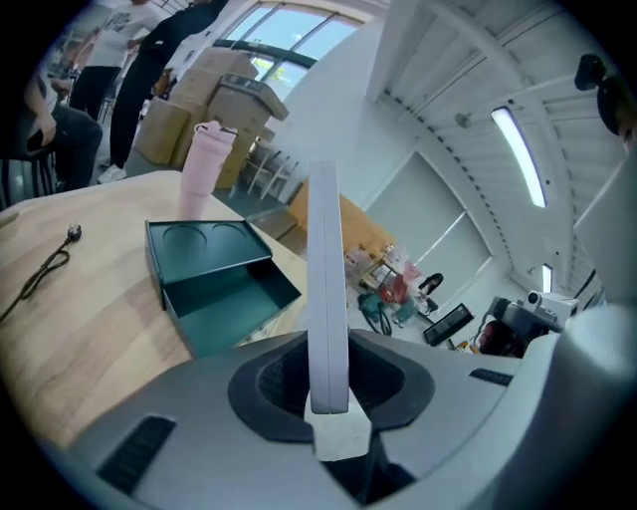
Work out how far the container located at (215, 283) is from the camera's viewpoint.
Roughly 0.27 m
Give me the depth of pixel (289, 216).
Roughly 2.51 m
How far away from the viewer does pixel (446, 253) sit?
Roughly 2.89 m
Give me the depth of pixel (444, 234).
Roughly 2.75 m
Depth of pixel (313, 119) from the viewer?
Roughly 2.11 m
